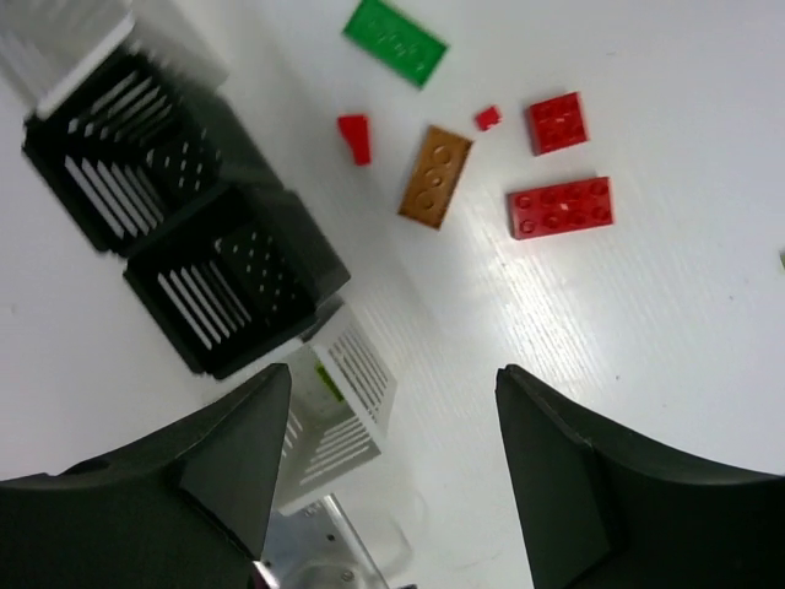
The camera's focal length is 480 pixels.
To wedge a folded napkin into the gap between the red plastic brick at [577, 205] and the orange-brown plastic brick at [445, 150], which side of the red plastic brick at [577, 205] should it go against, from the camera's view: left or right?
=> Left.
Would shifting the gripper to the right, as the camera sees it, shrink its sideways misalignment with the red plastic brick at [577, 205]?
=> Yes.
If you slide a sheet of paper down over the printed photo from its top edge, which of the orange-brown plastic brick at [445, 150] or the green brick at [377, 27] gets hidden first?
=> The green brick.
Trimming the image from the bottom edge upward, which of the red plastic brick at [577, 205] or the green brick at [377, 27] stays visible longer?
=> The green brick.
Stitching this image onto the right end of a panorama, would the black slotted plastic bin at [236, 276] sit nearer the stitch line than the far edge?
=> Yes.
Does dragging the black slotted plastic bin at [236, 276] rightward take it away from the middle of the image?
=> No.
